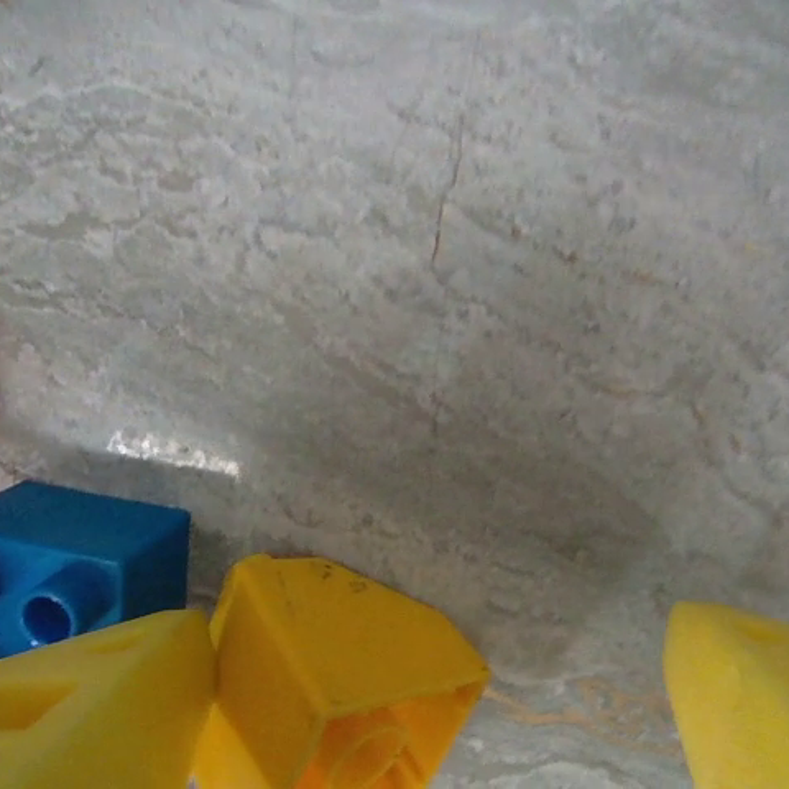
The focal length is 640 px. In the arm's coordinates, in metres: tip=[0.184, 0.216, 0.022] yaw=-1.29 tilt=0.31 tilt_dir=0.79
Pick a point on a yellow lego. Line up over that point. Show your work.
Yellow lego: pixel (334, 681)
Where the gripper would land: (438, 638)
Error right in the image: about -0.011 m
Error up in the image: about 0.001 m
Image right, in the arm's axes = (cos(yaw), sin(yaw)) = (cos(-1.29), sin(-1.29)) = (0.277, -0.961)
Image up, in the arm's axes = (-sin(yaw), cos(yaw)) = (0.961, 0.277)
Move = error right * image right + error up * image up = -0.011 * (0.277, -0.961) + 0.001 * (0.961, 0.277) = (-0.002, 0.011) m
New position = tip + move = (0.184, 0.216) + (-0.002, 0.011) = (0.182, 0.227) m
Distance to move = sqrt((-0.002)^2 + 0.011^2) = 0.011 m
Lined up before moving (within 0.02 m)? 0.011 < 0.02, so yes
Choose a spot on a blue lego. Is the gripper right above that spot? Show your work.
Blue lego: pixel (43, 567)
Where the gripper would land: (438, 638)
Error right in the image: about -0.056 m
Error up in the image: about 0.011 m
Image right, in the arm's axes = (cos(yaw), sin(yaw)) = (cos(-1.29), sin(-1.29)) = (0.277, -0.961)
Image up, in the arm's axes = (-sin(yaw), cos(yaw)) = (0.961, 0.277)
Move = error right * image right + error up * image up = -0.056 * (0.277, -0.961) + 0.011 * (0.961, 0.277) = (-0.005, 0.057) m
New position = tip + move = (0.184, 0.216) + (-0.005, 0.057) = (0.179, 0.273) m
Distance to move = sqrt((-0.005)^2 + 0.057^2) = 0.057 m
Lined up (within 0.02 m)? 0.057 >= 0.02, so no
